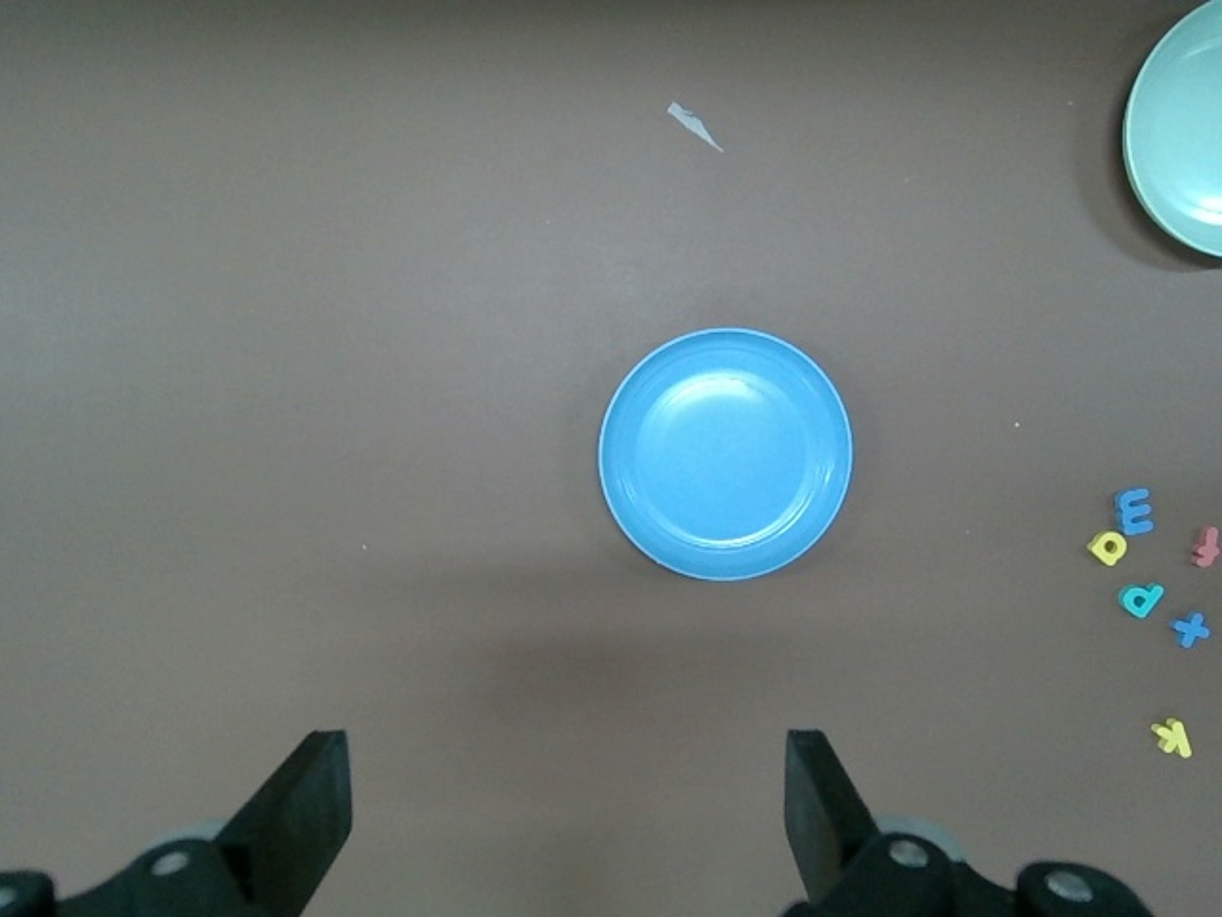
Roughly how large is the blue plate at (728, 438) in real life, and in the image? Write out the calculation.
Actual size ≈ 19.6 cm
Edge pixels: (725, 329), (725, 579)
Size in pixels = 579 − 329 = 250 px
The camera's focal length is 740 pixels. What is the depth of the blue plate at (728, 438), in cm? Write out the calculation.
Distance = focal length × actual size / size in pixels = 740 × 19.6 / 250 = 58.0 cm
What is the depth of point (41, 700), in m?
0.62
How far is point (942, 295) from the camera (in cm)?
58.7
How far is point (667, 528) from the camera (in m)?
0.59
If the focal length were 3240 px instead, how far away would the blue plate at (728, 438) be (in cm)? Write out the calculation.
Distance = focal length × actual size / size in pixels = 3240 × 19.6 / 250 = 254.0 cm
